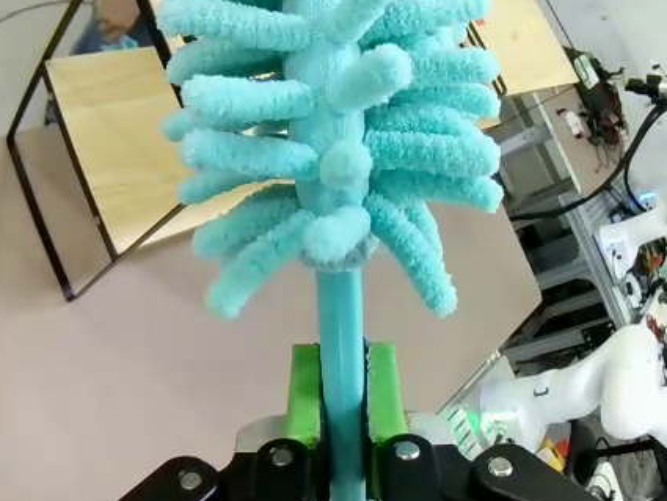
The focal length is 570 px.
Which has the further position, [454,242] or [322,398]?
[454,242]

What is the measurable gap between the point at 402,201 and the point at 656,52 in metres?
3.69

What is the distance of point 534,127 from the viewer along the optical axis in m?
2.04

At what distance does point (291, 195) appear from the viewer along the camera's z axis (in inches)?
4.22

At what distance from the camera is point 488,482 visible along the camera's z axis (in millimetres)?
97

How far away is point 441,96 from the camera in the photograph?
0.11 metres

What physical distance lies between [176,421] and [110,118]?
0.34 m

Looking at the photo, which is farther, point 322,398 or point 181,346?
point 181,346

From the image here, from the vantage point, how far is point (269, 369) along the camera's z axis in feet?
2.39

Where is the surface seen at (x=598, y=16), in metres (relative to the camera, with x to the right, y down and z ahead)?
(1.678, -1.484, 3.137)

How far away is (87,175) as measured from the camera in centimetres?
46.9

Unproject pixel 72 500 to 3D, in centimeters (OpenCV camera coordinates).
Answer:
(-27.1, 25.9, 51.1)

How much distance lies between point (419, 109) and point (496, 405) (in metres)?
1.19

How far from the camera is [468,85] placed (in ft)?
0.36

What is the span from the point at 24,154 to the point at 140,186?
20.5 centimetres

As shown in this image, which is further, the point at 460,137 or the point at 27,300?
the point at 27,300

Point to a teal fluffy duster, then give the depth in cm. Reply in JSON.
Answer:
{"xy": [314, 60], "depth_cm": 9.4}

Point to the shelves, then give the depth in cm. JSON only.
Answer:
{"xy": [120, 142], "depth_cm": 50.2}

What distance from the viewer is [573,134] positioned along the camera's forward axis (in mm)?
2053
